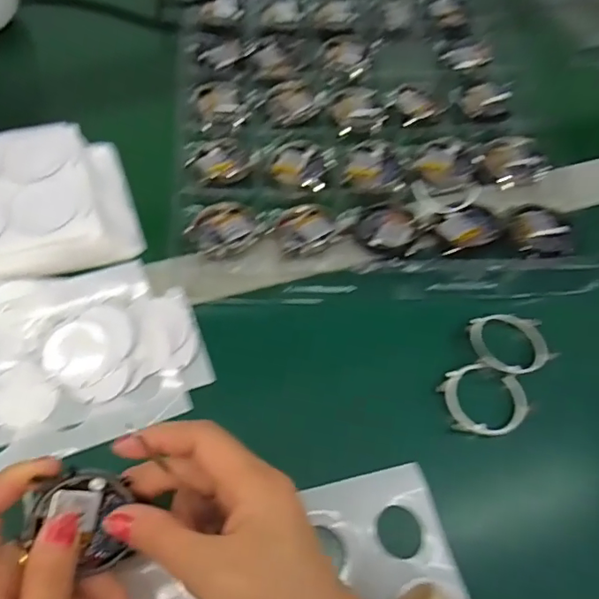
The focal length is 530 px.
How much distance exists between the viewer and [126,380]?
321 mm

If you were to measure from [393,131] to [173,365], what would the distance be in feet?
0.885

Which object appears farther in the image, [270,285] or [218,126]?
[218,126]

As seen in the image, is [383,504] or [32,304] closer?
[383,504]

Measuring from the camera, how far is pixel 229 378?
0.356 metres

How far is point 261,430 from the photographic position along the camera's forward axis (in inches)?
14.10

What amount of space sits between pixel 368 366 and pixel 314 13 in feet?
1.204

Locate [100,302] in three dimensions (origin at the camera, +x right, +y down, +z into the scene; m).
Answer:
(-0.132, 0.002, 0.341)

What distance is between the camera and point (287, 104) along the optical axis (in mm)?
461

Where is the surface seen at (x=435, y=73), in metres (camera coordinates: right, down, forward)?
(0.120, -0.200, 0.501)

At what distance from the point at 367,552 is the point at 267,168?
0.925 feet

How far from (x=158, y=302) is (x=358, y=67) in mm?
299

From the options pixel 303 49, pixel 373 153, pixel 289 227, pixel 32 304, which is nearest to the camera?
pixel 32 304

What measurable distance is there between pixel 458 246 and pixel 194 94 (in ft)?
0.818

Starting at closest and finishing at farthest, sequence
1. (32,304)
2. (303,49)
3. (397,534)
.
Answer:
(397,534) → (32,304) → (303,49)

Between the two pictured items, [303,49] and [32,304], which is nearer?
[32,304]

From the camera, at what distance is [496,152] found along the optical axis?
0.446 metres

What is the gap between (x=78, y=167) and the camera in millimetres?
369

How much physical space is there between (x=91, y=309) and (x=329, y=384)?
0.167 m

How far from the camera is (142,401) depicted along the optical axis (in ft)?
1.053

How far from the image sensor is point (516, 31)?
539mm

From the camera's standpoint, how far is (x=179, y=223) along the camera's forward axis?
0.375 meters

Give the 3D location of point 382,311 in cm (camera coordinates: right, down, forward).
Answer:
(5.6, 0.9, 36.5)
